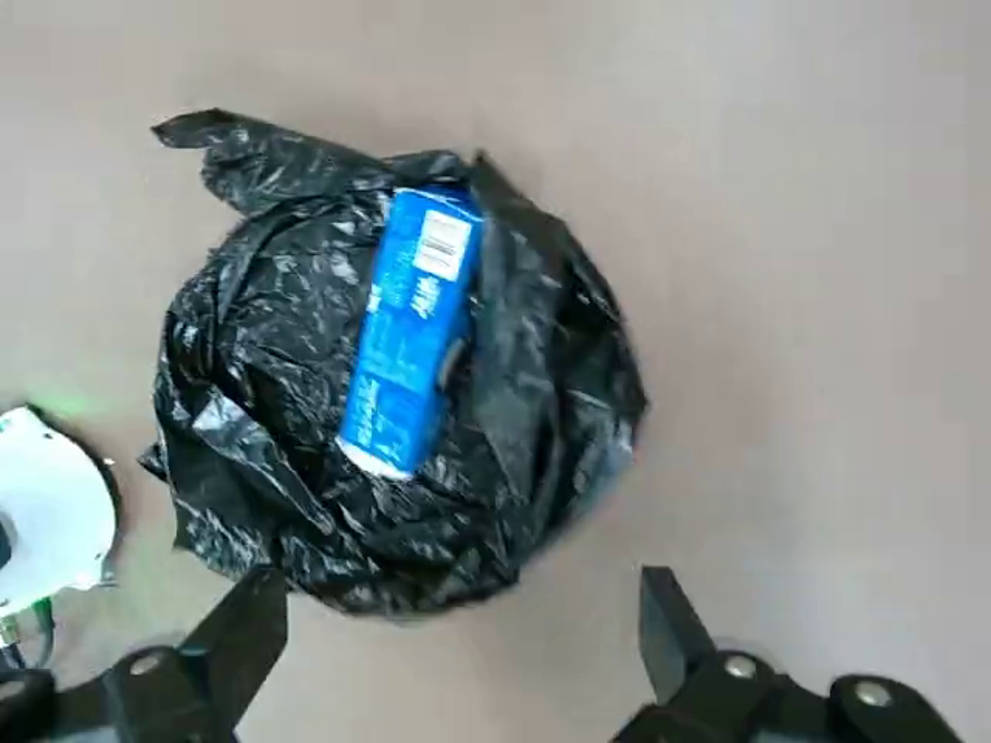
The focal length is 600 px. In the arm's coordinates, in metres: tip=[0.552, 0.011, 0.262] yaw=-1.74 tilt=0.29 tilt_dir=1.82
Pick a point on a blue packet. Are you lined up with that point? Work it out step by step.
Blue packet: at (414, 325)
Spot straight below the gripper: (588, 376)
Error right in the picture: about -0.103 m
Error up in the picture: about 0.031 m
Picture right, in the arm's axes = (cos(yaw), sin(yaw)) = (cos(-1.74), sin(-1.74)) = (-0.168, -0.986)
Picture up, in the arm's axes = (-sin(yaw), cos(yaw)) = (0.986, -0.168)
Move = error right * picture right + error up * picture up = -0.103 * (-0.168, -0.986) + 0.031 * (0.986, -0.168) = (0.048, 0.096) m
New position = tip + move = (0.552, 0.011) + (0.048, 0.096) = (0.600, 0.107) m
Distance to move = sqrt(0.048^2 + 0.096^2) = 0.107 m
Lined up (within 0.02 m)? 0.107 >= 0.02, so no
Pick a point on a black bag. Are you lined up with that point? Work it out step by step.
Black bag: at (259, 336)
Spot straight below the gripper: (588, 376)
Error right in the picture: about -0.260 m
Error up in the picture: about 0.007 m
Picture right, in the arm's axes = (cos(yaw), sin(yaw)) = (cos(-1.74), sin(-1.74)) = (-0.168, -0.986)
Picture up, in the arm's axes = (-sin(yaw), cos(yaw)) = (0.986, -0.168)
Move = error right * picture right + error up * picture up = -0.260 * (-0.168, -0.986) + 0.007 * (0.986, -0.168) = (0.051, 0.255) m
New position = tip + move = (0.552, 0.011) + (0.051, 0.255) = (0.603, 0.266) m
Distance to move = sqrt(0.051^2 + 0.255^2) = 0.260 m
Lined up (within 0.02 m)? 0.260 >= 0.02, so no
